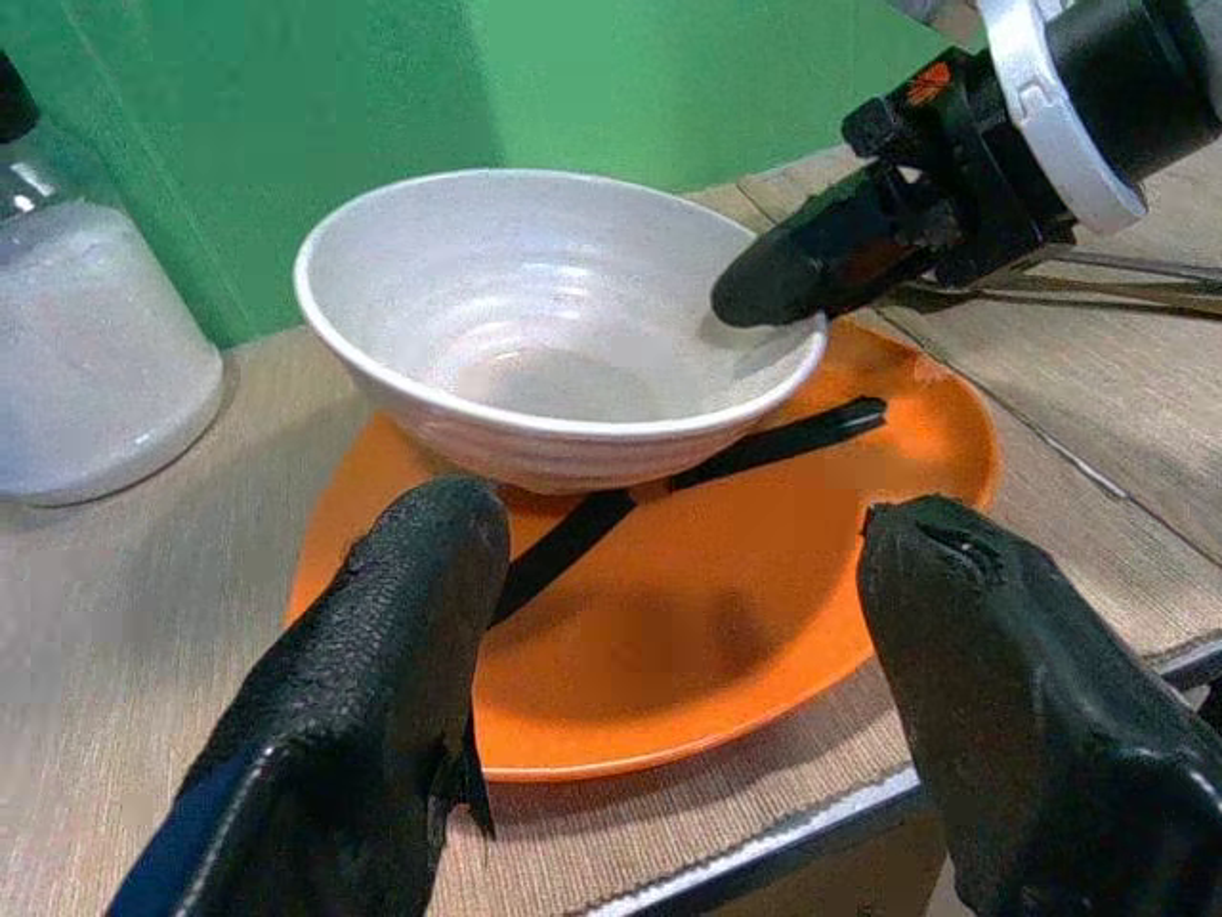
Question: 10 inches of clearance, enough for the white bowl?
Answer: Yep

Question: What's the depth to the white bowl, in inches?
Answer: 12.1 inches

Question: Depth of the orange plate from the viewer, in inches?
Answer: 9.0 inches

